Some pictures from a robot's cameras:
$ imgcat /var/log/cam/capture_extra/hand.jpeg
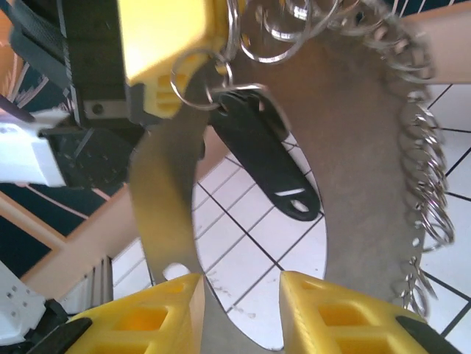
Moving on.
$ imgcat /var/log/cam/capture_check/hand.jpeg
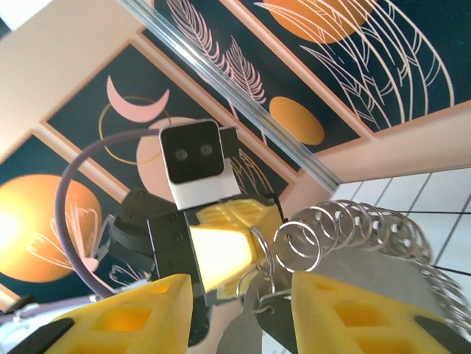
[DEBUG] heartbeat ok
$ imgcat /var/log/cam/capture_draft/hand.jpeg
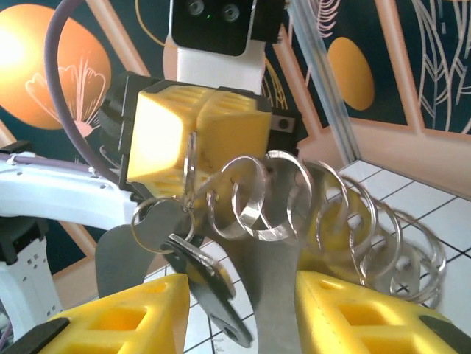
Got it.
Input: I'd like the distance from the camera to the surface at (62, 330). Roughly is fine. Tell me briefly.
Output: About 0.06 metres.
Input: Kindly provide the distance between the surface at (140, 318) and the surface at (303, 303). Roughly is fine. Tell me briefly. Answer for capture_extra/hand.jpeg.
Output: I get 0.04 metres.
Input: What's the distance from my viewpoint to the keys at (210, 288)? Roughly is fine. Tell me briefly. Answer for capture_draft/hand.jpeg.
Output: It's about 0.09 metres away.
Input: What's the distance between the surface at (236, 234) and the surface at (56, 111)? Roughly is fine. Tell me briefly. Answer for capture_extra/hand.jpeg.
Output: ~0.34 metres
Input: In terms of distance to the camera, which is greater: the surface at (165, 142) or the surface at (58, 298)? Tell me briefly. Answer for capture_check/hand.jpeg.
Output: The surface at (58, 298) lies farther out.
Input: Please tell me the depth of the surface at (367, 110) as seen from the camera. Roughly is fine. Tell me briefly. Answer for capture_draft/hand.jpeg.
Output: Somewhere near 0.69 metres.
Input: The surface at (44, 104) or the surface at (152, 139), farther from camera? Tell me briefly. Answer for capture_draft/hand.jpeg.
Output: I'd go with the surface at (44, 104).
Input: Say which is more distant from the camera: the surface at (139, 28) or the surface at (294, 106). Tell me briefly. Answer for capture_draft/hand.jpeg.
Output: That's the surface at (294, 106).
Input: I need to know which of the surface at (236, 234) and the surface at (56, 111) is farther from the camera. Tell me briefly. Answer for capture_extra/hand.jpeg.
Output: I'd go with the surface at (236, 234).
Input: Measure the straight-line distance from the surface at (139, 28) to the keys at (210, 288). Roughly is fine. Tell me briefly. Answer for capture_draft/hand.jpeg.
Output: Somewhere around 0.72 metres.
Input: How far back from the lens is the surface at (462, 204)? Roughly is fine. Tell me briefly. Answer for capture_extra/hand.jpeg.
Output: 0.32 metres from the camera.
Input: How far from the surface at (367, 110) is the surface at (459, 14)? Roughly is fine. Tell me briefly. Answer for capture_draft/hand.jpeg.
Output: Somewhere around 0.31 metres.
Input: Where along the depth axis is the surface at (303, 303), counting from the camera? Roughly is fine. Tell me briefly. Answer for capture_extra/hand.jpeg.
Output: Roughly 0.07 metres from the viewpoint.
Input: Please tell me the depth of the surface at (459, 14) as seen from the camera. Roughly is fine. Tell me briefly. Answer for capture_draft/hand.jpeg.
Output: It's about 0.39 metres away.
